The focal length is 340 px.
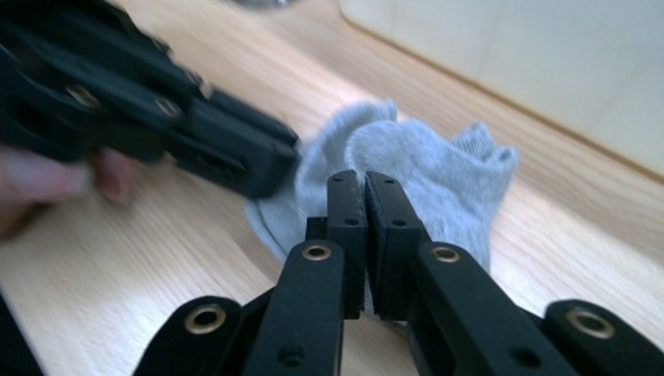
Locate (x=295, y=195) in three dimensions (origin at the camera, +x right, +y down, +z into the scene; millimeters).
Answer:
(-12, 2, 113)

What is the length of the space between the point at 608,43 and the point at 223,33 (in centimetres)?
20.6

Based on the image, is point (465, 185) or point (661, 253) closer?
point (465, 185)

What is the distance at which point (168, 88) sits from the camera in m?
0.126

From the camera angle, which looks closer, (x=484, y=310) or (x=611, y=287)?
(x=484, y=310)

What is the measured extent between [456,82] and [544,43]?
0.051 meters

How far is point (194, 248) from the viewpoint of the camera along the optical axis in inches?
5.53

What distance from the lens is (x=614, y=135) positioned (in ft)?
0.491

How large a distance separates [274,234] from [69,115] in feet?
0.215

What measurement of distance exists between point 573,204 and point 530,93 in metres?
0.057

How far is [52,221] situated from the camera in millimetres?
149

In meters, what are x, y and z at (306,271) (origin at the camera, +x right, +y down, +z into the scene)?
(-0.005, 0.016, 0.064)

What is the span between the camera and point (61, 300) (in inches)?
5.11

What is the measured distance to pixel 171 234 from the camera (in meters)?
0.144

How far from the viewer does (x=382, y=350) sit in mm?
118

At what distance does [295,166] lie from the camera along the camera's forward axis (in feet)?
0.367

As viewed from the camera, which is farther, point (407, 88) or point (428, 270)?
point (407, 88)

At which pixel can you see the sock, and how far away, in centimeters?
(439, 166), 11.4 centimeters
